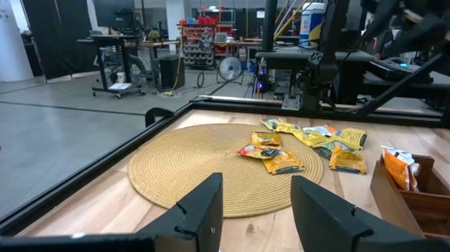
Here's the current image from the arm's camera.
How far are the gripper fingertips from the brown tray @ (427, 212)? A rough figure will do. Write numbers in words.
Answer:
thirty-two centimetres
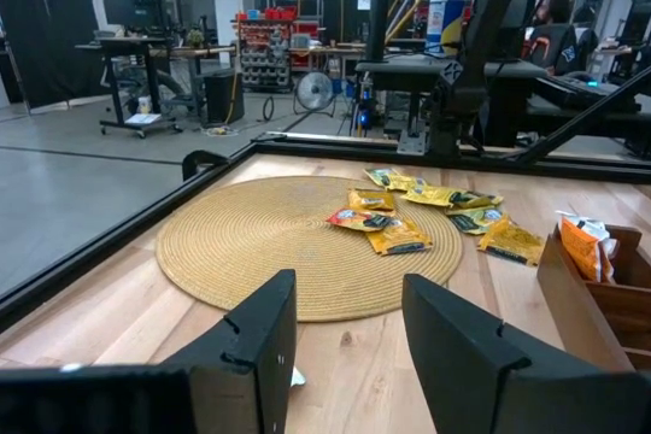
How far are the gripper fingertips from the brown tray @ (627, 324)? A rough figure will do. Write numbers in words.
Answer:
thirty-two centimetres
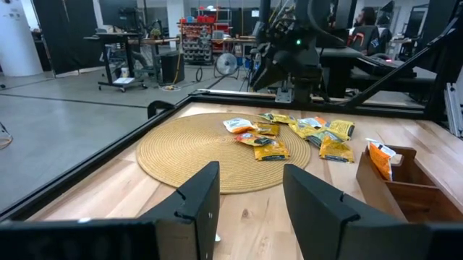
How far are the gripper fingertips from the brown tray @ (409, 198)? A rough figure will do. Write numbers in words.
Answer:
thirty-one centimetres
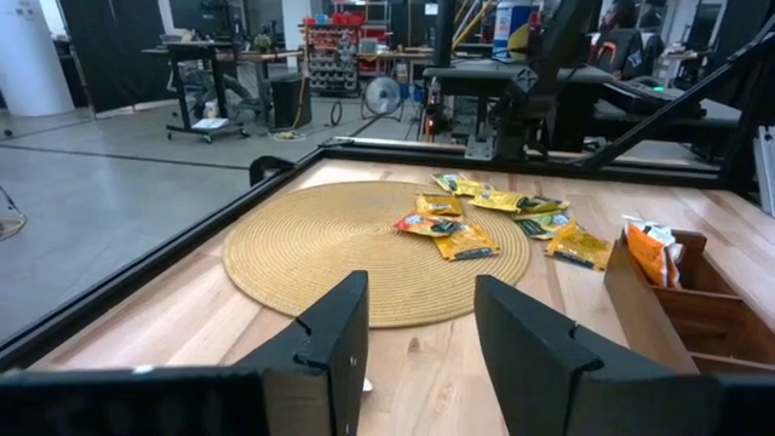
How far are the gripper fingertips from the brown tray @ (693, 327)? A rough figure will do. Write numbers in words.
Answer:
thirty-two centimetres
